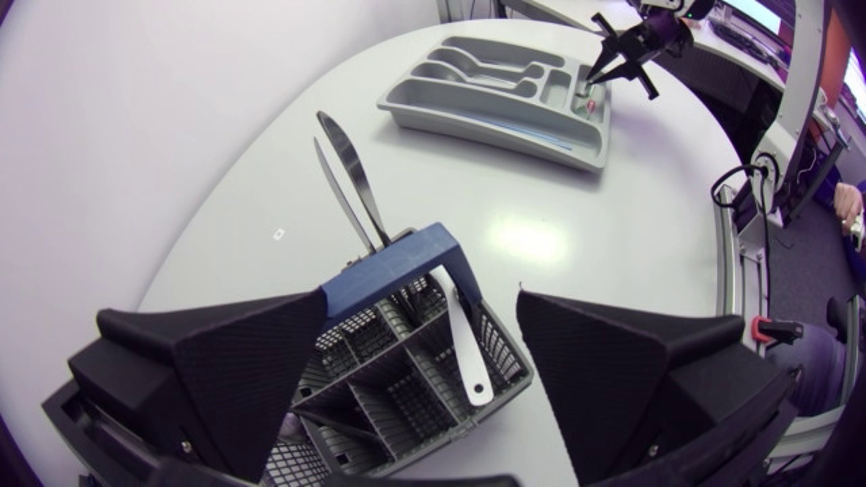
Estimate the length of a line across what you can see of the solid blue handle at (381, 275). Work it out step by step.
Real span ~ 6.8 cm
Endpoints: (325, 283), (469, 263)
Apparent span = sqrt((469 - 325)**2 + (283 - 263)**2) = 145 px
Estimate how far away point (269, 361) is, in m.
0.07
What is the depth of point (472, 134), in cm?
43.8
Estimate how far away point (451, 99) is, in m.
0.49
